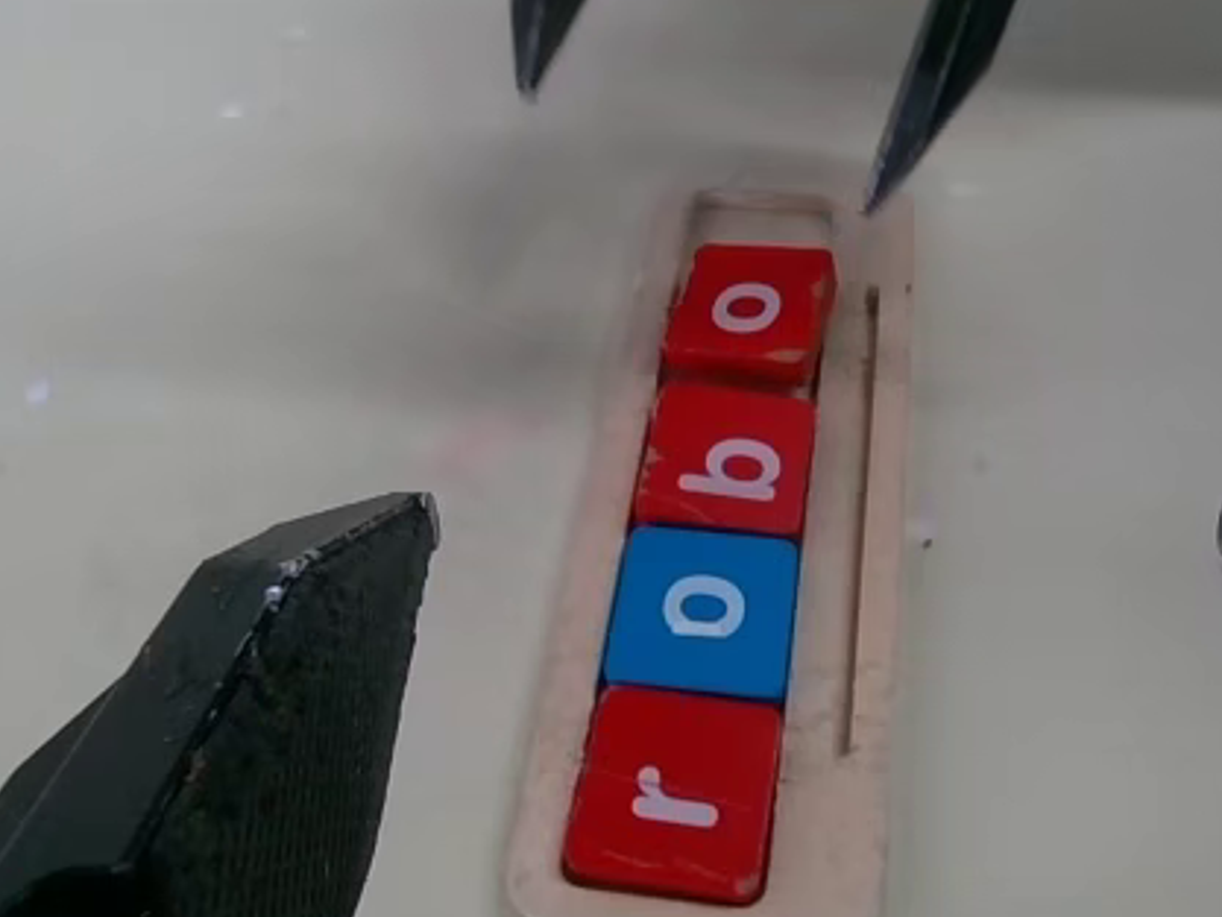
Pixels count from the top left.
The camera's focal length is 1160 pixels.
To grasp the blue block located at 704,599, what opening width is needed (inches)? 1.2
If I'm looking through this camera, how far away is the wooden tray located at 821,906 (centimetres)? 17.5
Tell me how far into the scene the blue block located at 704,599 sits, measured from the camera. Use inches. 7.9
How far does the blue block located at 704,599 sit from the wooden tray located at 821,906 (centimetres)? 5.4
